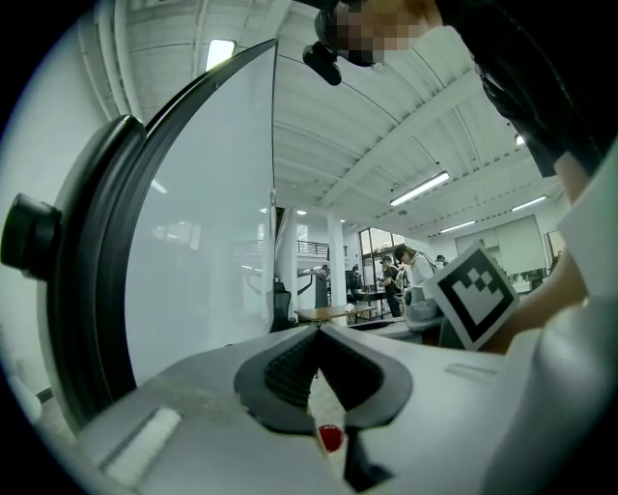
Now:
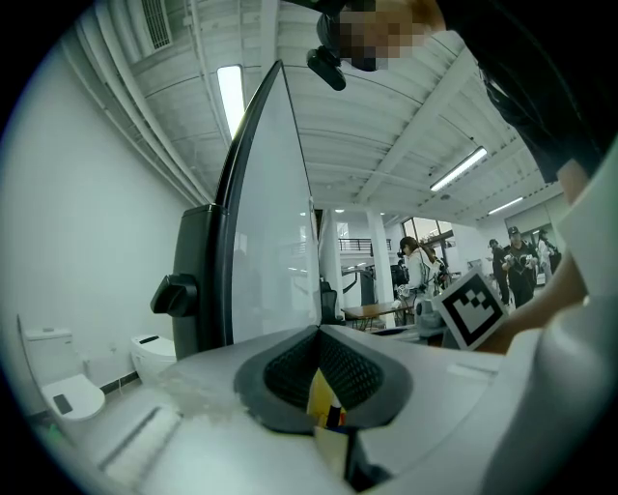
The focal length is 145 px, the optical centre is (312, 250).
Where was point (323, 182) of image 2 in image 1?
[290, 180]
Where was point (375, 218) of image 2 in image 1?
[335, 224]
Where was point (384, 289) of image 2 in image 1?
[338, 293]
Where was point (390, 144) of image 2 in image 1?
[360, 155]
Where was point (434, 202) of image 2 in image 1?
[391, 216]
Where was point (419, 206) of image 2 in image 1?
[377, 218]
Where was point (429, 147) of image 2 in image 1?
[396, 165]
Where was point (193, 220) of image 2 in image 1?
moved
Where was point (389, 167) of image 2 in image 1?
[355, 177]
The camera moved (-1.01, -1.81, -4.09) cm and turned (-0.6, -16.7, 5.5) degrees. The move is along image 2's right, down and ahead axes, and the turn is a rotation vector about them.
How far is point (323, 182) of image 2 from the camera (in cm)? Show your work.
In image 1: (290, 180)
Lens distortion: small
Without the rotation = (290, 180) rotated by (0.6, 16.7, -5.5) degrees = (326, 179)
Parallax in x = 326 - 323 = 3 px, too small to triangulate
Depth by eye ≈ 253.5 cm
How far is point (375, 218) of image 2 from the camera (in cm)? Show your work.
In image 1: (335, 224)
Lens distortion: small
Without the rotation = (335, 224) rotated by (0.6, 16.7, -5.5) degrees = (379, 215)
Parallax in x = 379 - 375 = 4 px, too small to triangulate
Depth by eye ≈ 295.9 cm
